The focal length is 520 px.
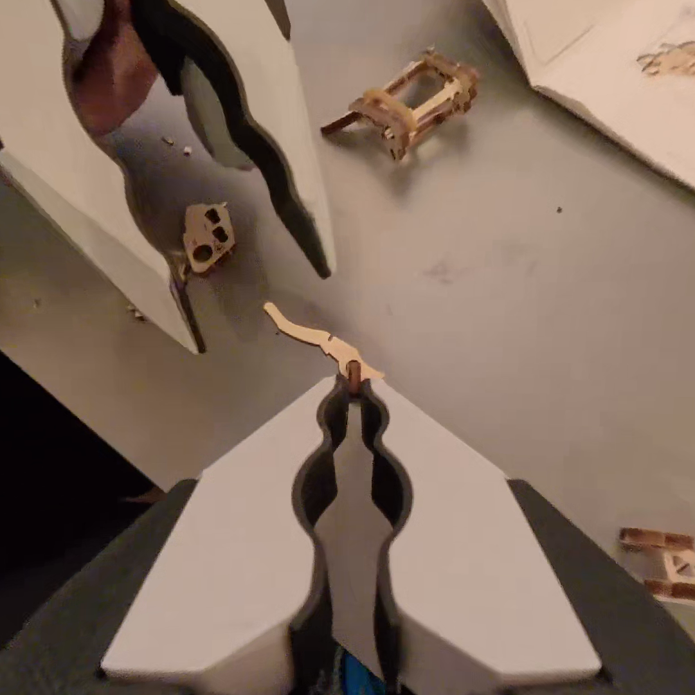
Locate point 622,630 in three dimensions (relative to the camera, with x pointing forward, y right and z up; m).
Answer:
(0.063, 0.036, -0.038)

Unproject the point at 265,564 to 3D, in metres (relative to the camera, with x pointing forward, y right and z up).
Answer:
(0.073, -0.012, -0.033)

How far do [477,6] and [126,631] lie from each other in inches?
10.76

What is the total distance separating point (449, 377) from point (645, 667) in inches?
4.78

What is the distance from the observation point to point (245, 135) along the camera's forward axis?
0.164 metres

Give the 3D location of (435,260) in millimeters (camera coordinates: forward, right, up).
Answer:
(198, 32, 29)

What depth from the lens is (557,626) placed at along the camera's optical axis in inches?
2.49

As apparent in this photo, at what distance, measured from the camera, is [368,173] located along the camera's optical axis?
0.723ft

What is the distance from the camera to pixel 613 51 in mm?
218

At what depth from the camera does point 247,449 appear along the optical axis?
3.94 inches

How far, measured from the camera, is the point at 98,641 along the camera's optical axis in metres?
0.061

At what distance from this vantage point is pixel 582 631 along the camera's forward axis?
0.206 feet

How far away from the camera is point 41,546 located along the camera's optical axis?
0.975 feet

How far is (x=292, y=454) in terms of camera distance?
0.099m
